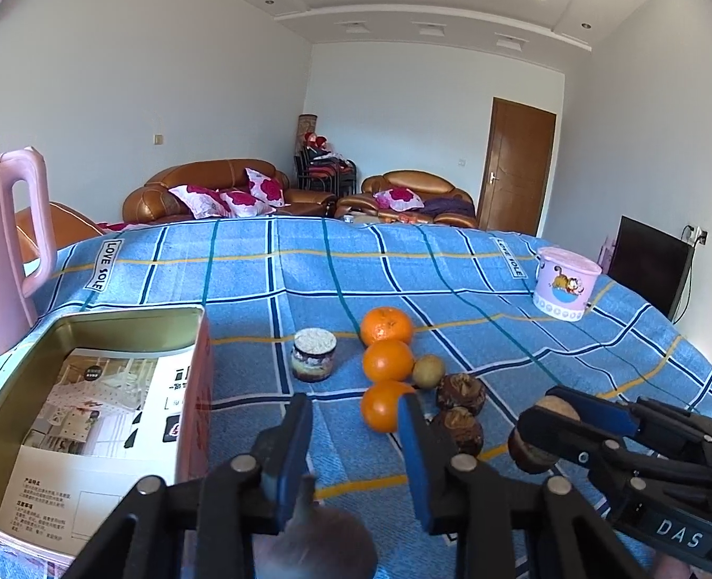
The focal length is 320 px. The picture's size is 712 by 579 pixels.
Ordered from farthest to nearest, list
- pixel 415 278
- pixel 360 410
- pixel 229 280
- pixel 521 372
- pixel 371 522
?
pixel 415 278
pixel 229 280
pixel 521 372
pixel 360 410
pixel 371 522

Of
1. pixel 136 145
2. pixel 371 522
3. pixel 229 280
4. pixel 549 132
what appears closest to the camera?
pixel 371 522

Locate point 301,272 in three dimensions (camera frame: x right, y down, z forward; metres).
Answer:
(-0.066, -0.021, 0.384)

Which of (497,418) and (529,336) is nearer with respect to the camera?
(497,418)

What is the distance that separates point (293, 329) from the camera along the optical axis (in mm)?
292

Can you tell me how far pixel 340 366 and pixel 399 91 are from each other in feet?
14.64

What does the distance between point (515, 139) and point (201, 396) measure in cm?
453.3

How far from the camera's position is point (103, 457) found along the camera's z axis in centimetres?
13.0

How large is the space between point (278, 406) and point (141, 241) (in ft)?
1.08

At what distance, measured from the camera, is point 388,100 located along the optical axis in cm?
380.4

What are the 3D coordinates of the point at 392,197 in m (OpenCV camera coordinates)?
(0.395, -1.015, 3.422)

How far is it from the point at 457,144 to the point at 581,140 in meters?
1.63

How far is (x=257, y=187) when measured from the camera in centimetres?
286.8

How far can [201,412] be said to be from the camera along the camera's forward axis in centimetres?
16.1

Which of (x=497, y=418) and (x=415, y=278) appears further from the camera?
(x=415, y=278)

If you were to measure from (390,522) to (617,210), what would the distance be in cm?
333.8

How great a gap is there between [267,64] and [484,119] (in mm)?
2796

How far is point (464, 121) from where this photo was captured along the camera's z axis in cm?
364.9

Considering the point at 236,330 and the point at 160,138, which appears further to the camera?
the point at 160,138

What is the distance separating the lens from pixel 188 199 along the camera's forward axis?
6.671ft

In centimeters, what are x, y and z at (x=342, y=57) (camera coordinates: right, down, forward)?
(-18.7, -333.0, 371.6)

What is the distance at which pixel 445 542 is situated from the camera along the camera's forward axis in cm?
12.0

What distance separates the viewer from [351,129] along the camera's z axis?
4.05 meters
